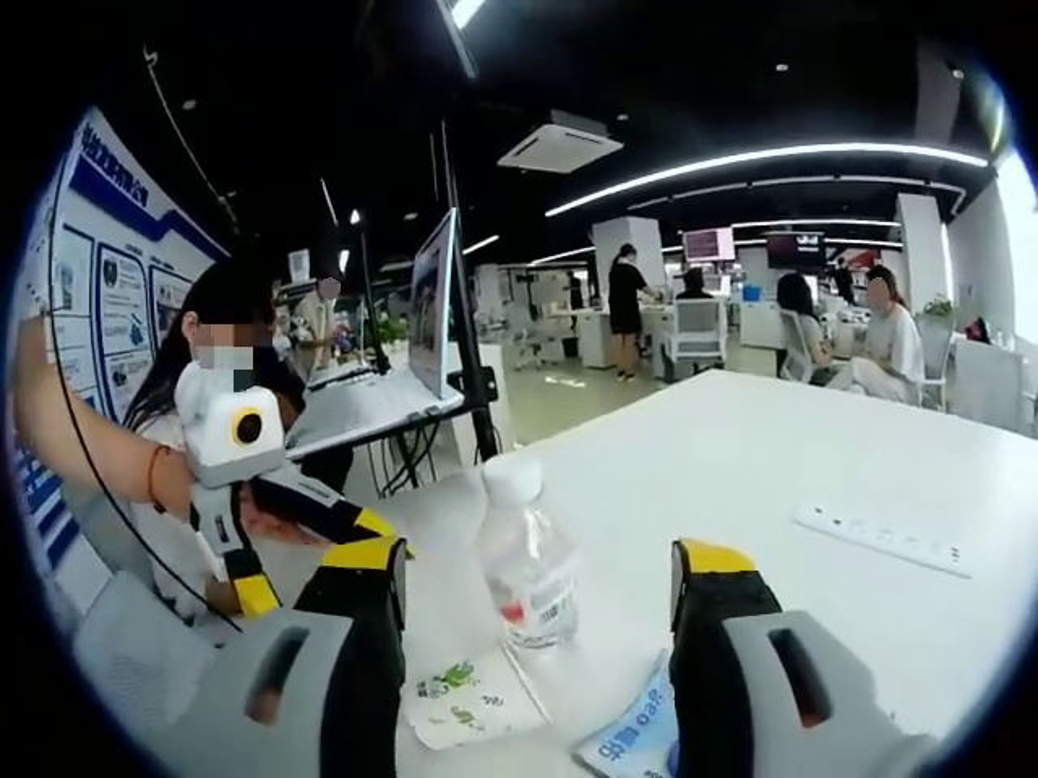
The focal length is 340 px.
[INFO] width of the white cap near (513, 478) in scene: 0.032 m
